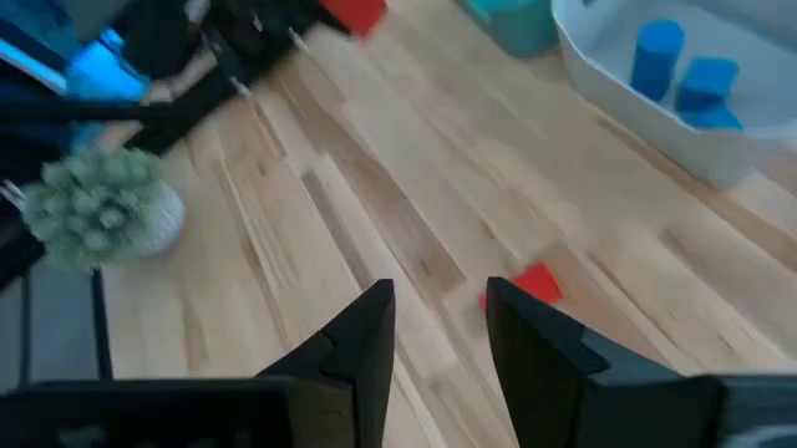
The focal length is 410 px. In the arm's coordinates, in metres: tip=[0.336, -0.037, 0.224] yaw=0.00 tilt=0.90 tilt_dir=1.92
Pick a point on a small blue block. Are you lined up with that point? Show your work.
Small blue block: pixel (660, 39)
Where the gripper would land if it went straight down: (547, 379)
Offset right in the image ≈ 0.126 m
Offset up in the image ≈ 0.229 m
Image right, in the arm's axes = (cos(yaw), sin(yaw)) = (cos(0.00), sin(0.00)) = (1.000, 0.000)
Image up, in the arm's axes = (-sin(yaw), cos(yaw)) = (0.000, 1.000)
Move = offset right × image right + offset up × image up = 0.126 × (1.000, 0.000) + 0.229 × (0.000, 1.000) = (0.126, 0.229) m
Target = tip + move = (0.336, -0.037) + (0.126, 0.229) = (0.462, 0.192) m
Distance to move = √(0.126² + 0.229²) = 0.261 m
Lined up (within 0.02 m)? 0.261 ≥ 0.02, so no
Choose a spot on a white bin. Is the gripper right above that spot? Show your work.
White bin: pixel (740, 30)
Where the gripper would land if it went straight down: (547, 379)
Offset right in the image ≈ 0.205 m
Offset up in the image ≈ 0.277 m
Image right, in the arm's axes = (cos(yaw), sin(yaw)) = (cos(0.00), sin(0.00)) = (1.000, 0.000)
Image up, in the arm's axes = (-sin(yaw), cos(yaw)) = (0.000, 1.000)
Move = offset right × image right + offset up × image up = 0.205 × (1.000, 0.000) + 0.277 × (0.000, 1.000) = (0.205, 0.277) m
Target = tip + move = (0.336, -0.037) + (0.205, 0.277) = (0.541, 0.240) m
Distance to move = √(0.205² + 0.277²) = 0.345 m
Lined up (within 0.02 m)? 0.345 ≥ 0.02, so no
